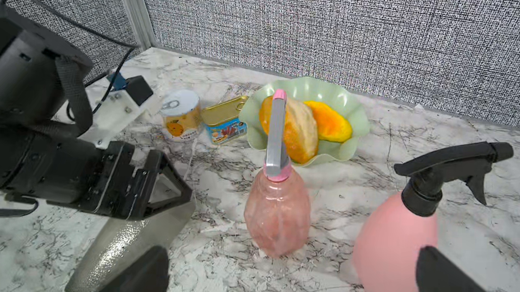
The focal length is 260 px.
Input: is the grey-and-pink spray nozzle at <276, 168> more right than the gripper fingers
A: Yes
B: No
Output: B
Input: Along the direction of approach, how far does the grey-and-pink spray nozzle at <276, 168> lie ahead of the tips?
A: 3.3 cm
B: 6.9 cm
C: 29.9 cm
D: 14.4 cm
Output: D
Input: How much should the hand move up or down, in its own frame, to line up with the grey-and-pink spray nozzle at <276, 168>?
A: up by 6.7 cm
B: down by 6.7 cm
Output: B
